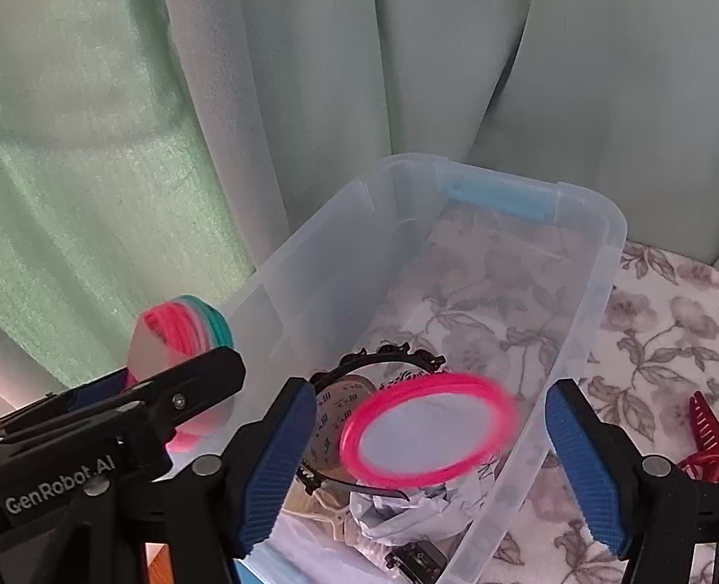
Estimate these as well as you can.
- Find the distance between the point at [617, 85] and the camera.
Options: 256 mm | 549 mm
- 256 mm
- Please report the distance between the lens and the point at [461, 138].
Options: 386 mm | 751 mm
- 386 mm
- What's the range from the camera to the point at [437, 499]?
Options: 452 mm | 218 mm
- 218 mm
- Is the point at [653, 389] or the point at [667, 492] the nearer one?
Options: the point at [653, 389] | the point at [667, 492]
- the point at [667, 492]
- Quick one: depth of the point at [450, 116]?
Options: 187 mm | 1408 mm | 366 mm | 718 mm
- 366 mm
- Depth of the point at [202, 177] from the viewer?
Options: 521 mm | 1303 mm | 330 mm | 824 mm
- 330 mm
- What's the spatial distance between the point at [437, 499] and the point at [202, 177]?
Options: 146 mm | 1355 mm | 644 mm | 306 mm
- 306 mm
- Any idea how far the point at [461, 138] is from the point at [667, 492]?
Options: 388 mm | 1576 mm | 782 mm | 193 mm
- 388 mm
